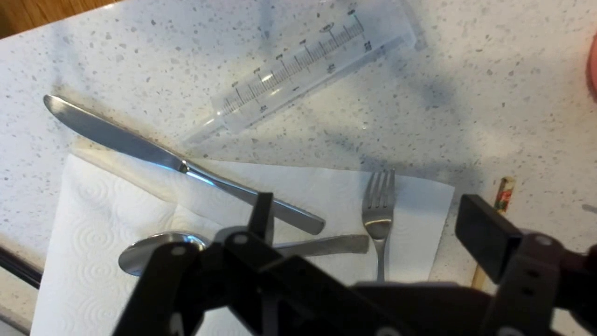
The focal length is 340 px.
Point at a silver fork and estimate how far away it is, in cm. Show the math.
Location: (380, 197)
Edges: (363, 223), (391, 225)
Size in pixels = √((391 − 363)² + (225 − 223)²) = 28 px
Physical size ≈ 2.3 cm
Distance from the camera = focal length × physical size / size in pixels = 340 × 2.3 / 28 = 27.9 cm
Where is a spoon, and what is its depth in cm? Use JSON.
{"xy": [351, 243], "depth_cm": 28.7}
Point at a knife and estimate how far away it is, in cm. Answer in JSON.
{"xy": [87, 124], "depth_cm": 25.6}
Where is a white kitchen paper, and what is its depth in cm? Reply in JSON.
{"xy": [131, 201], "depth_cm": 26.9}
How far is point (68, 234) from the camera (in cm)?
28.0
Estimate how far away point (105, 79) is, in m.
0.25
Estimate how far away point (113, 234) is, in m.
0.28
